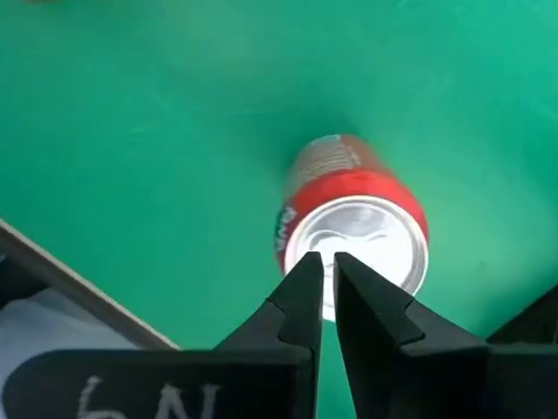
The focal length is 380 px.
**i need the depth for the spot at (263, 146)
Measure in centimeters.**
26.0 centimeters

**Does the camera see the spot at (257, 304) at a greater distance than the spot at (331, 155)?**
yes

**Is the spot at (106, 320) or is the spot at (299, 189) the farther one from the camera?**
the spot at (106, 320)

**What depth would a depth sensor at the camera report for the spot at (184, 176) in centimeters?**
27.2 centimeters

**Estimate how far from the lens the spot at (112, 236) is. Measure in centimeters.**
29.2 centimeters

